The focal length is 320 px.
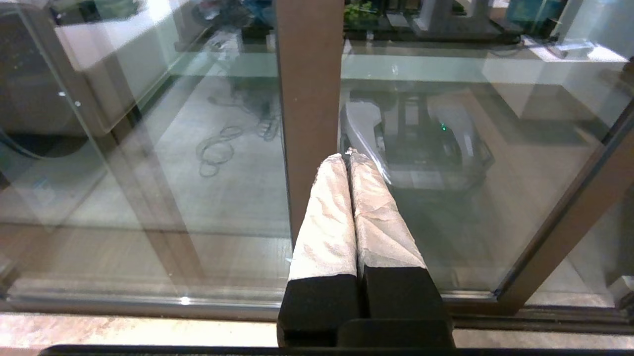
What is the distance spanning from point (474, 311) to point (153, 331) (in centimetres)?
102.2

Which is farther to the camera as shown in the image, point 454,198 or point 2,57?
point 454,198

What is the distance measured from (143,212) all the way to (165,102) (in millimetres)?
321

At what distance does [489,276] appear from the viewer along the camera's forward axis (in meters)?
0.942

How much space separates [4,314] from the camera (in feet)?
3.394

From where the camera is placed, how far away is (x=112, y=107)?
0.517 meters

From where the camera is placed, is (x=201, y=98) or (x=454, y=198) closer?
(x=201, y=98)

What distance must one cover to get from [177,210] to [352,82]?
0.477m

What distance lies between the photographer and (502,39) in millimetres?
447

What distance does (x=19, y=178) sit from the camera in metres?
0.636

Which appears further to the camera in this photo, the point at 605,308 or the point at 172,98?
the point at 605,308

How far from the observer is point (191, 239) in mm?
791

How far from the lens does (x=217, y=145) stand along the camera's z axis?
56.9 cm

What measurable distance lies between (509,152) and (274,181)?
0.447 m

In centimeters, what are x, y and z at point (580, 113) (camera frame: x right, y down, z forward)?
(43.8, -11.5, 52.8)

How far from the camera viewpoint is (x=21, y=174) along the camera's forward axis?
2.056 feet

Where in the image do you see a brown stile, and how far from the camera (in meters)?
(307, 99), 0.441 meters

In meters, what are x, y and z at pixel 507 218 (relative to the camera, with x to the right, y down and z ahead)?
(0.438, 0.082, 0.735)
